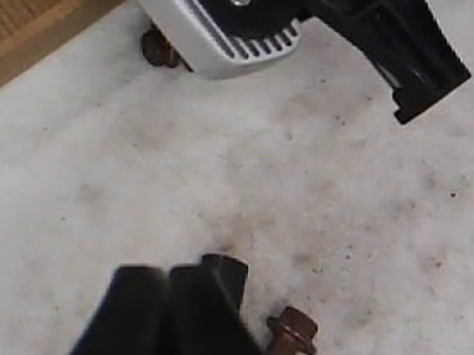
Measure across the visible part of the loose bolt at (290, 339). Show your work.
Actual size: about 1.5 cm
Edges: (270, 339), (313, 339)
Size in the image = 313 - 270 = 43 px
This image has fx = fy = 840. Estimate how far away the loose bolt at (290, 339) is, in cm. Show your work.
Depth = focal length * actual size / size in the image = 840 * 1.5 / 43 = 29.3 cm
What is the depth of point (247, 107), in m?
0.347
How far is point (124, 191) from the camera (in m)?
0.324
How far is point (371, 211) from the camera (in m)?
0.340
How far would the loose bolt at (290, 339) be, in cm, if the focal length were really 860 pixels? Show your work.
Depth = focal length * actual size / size in the image = 860 * 1.5 / 43 = 30.0 cm
